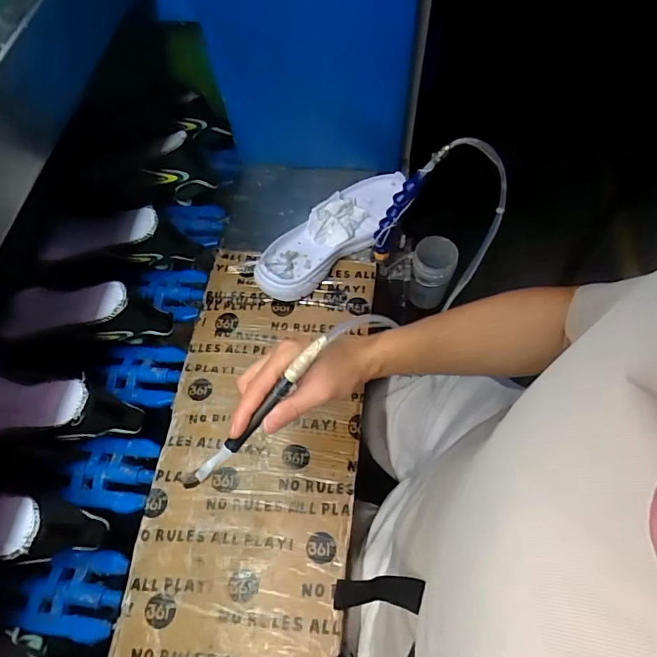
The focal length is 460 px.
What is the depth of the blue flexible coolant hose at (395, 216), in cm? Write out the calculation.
Opposite edges: (419, 171), (374, 257)
Real size ≈ 13.9 cm
Size in the image = √((419 - 374)² + (257 - 171)²) = 97 px
Distance = focal length × real size / size in the image = 460 × 13.9 / 97 = 65.9 cm
